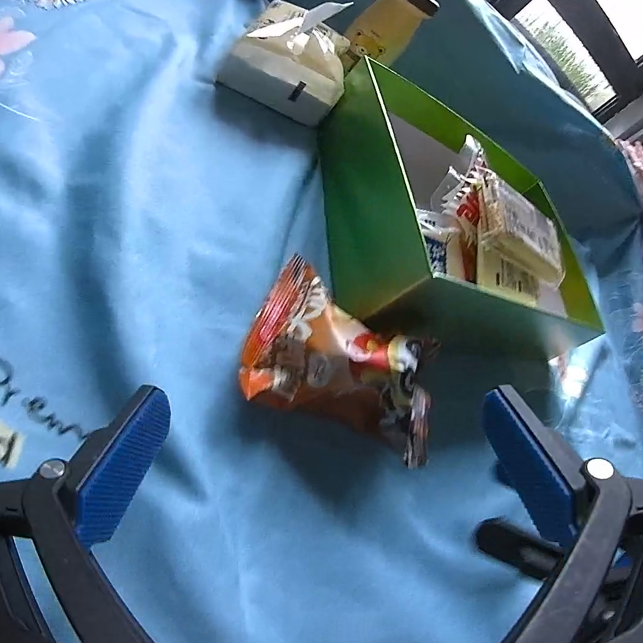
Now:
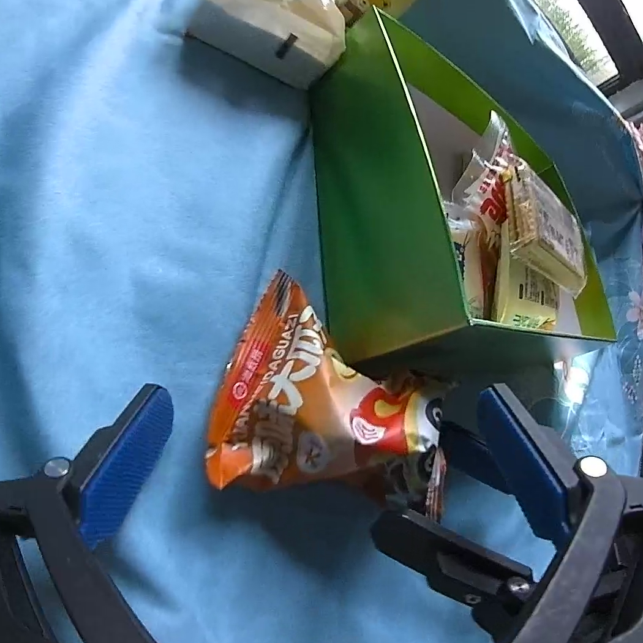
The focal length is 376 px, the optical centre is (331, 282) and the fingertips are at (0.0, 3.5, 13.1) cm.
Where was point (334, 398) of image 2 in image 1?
[335, 329]
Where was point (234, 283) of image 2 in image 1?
[262, 262]
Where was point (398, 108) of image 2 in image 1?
[384, 134]
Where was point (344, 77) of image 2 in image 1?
[344, 114]
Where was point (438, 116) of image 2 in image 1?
[419, 140]
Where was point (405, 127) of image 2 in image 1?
[387, 147]
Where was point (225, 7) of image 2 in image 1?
[247, 60]
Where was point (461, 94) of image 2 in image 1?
[441, 122]
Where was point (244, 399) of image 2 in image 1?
[268, 338]
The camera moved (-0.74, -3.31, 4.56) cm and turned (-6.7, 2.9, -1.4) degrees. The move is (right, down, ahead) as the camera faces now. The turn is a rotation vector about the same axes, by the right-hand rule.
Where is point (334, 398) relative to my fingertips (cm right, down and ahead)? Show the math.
Match in image 1: (335, 329)
Lens distortion: small
Corrected for the turn = (335, 329) rotated by (6.7, -2.9, 1.4) degrees = (315, 285)
Parallax in y = 285 − 398 = -113 px
Pixels from centre = 285 − 282 = 3 px
Depth = (focal length × move down − pixels from centre × move ahead) ÷ parallax = (376 × (-3.31) − 3 × 4.56) ÷ (-113) = (-1244.56 − 13.68) ÷ (-113) = -1258.24 ÷ (-113) = 11.1 cm
Right of the camera = (x − centre x) × depth ÷ focal length = (334 − 331) × 11.1 ÷ 376 = 0.1 cm
Down from the camera = (y − centre y) × depth ÷ focal length = (398 − 282) × 11.1 ÷ 376 = 3.4 cm
From the fingertips = (right, down, depth) − fingertips = (0.1, 3.4, 11.1) − (0.0, 3.5, 13.1) = (0.1, -0.1, -2.0) cm
If I closed now, would that point be between the fingertips? yes
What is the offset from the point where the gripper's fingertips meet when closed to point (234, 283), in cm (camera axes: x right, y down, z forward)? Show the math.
Match in image 1: (262, 262)
Lens distortion: small
Corrected for the turn = (262, 262) rotated by (6.7, -2.9, 1.4) degrees = (242, 215)
Parallax in y = 215 − 283 = -68 px
Pixels from centre = 215 − 282 = -67 px
Depth = (focal length × move down − pixels from centre × move ahead) ÷ parallax = (376 × (-3.31) − (-67) × 4.56) ÷ (-68) = (-1244.56 − (-305.52)) ÷ (-68) = -939.04 ÷ (-68) = 13.8 cm
Right of the camera = (x − centre x) × depth ÷ focal length = (234 − 331) × 13.8 ÷ 376 = -3.6 cm
Down from the camera = (y − centre y) × depth ÷ focal length = (283 − 282) × 13.8 ÷ 376 = 0.0 cm
From the fingertips = (right, down, depth) − fingertips = (-3.6, 0.0, 13.8) − (0.0, 3.5, 13.1) = (-3.6, -3.5, 0.7) cm
If I closed now, would that point be between the fingertips? no
